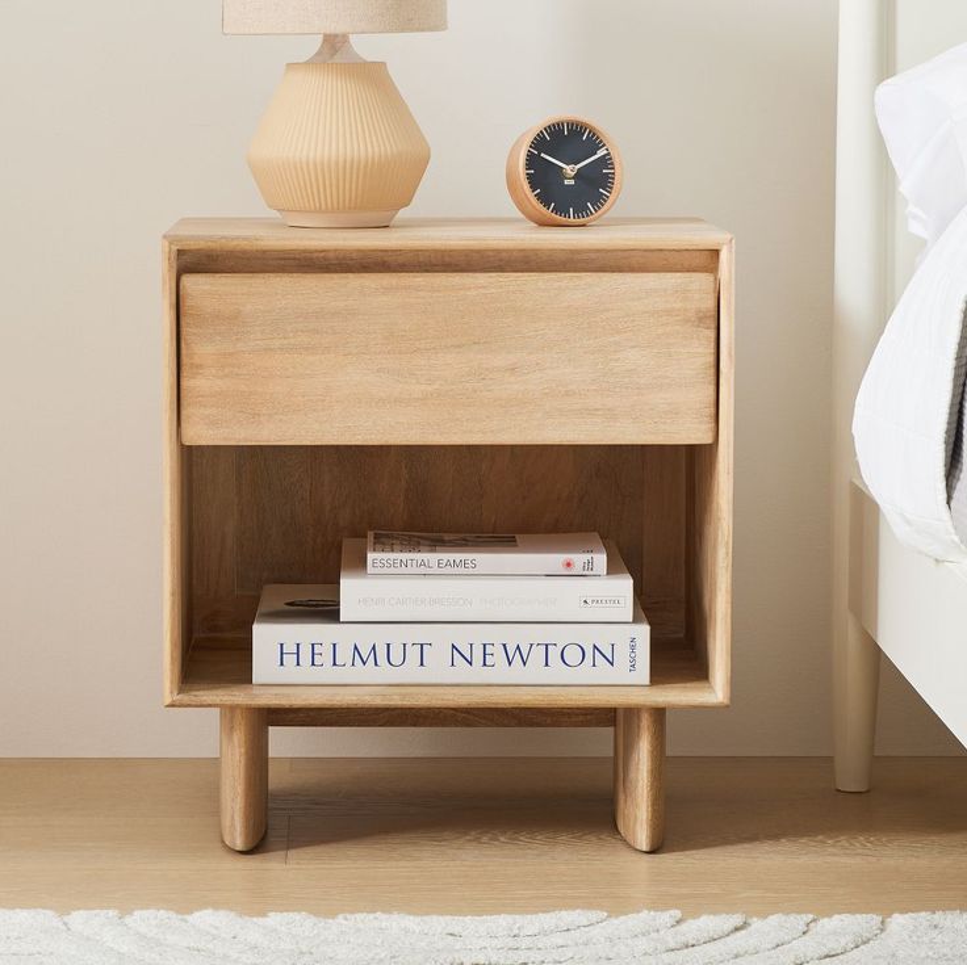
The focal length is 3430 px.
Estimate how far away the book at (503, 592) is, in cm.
335.2
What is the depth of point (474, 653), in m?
3.343
